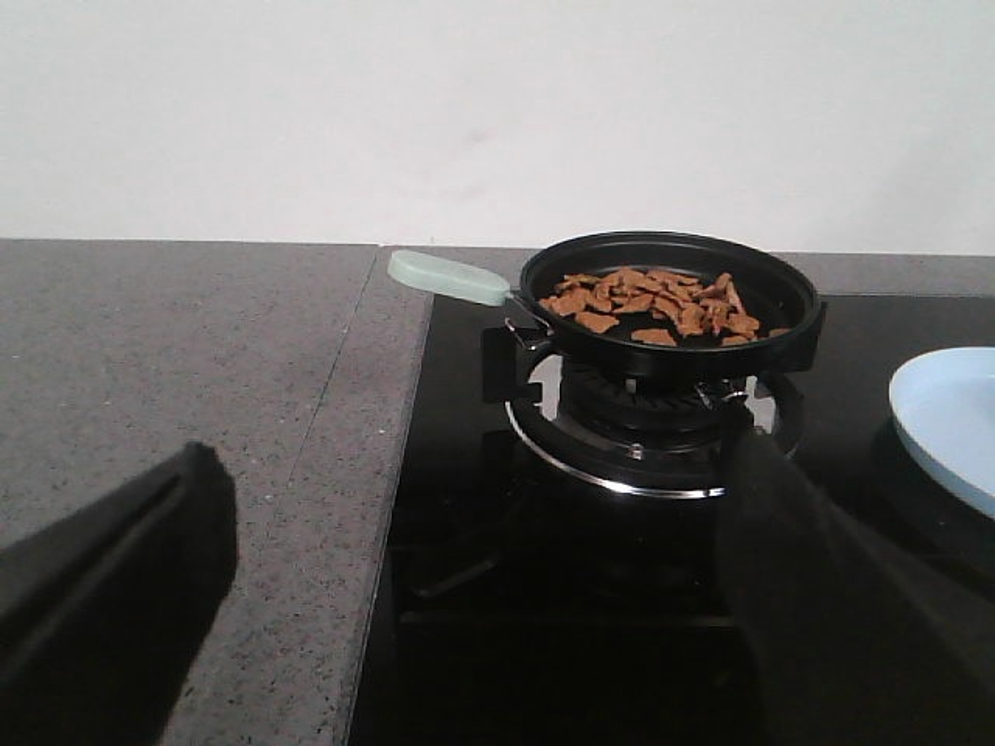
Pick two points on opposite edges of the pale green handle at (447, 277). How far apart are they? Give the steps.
Physical size ~ 6.5 cm
Edge pixels: (388, 263), (511, 293)
Size in the image = sqrt((511 - 388)**2 + (293 - 263)**2) = 127 px
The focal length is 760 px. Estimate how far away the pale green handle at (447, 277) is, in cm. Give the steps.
Depth = focal length * physical size / size in the image = 760 * 6.5 / 127 = 38.9 cm
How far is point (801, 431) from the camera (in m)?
0.45
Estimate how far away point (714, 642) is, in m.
0.32
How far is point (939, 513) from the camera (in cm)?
39.6
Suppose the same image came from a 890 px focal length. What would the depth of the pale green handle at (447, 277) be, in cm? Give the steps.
Depth = focal length * physical size / size in the image = 890 * 6.5 / 127 = 45.6 cm
